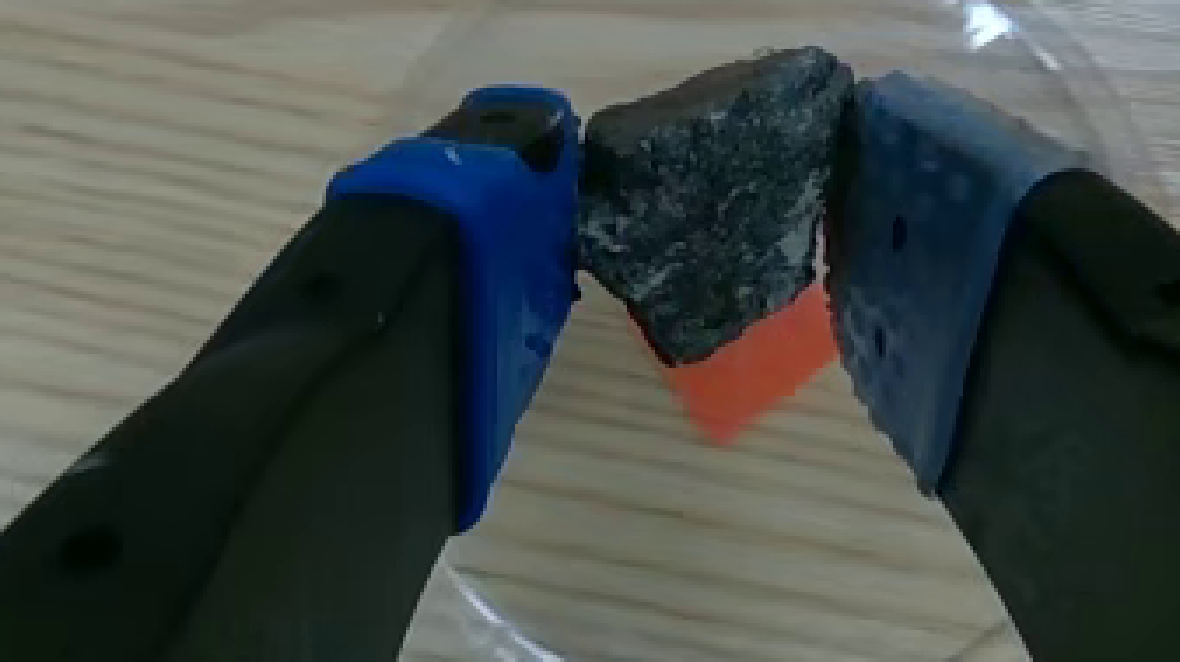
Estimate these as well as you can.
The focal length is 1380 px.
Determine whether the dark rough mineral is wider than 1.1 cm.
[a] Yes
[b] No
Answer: a
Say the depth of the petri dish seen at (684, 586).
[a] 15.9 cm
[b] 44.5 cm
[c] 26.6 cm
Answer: a
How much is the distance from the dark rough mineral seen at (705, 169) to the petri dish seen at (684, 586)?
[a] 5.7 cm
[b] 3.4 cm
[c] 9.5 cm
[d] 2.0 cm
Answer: a
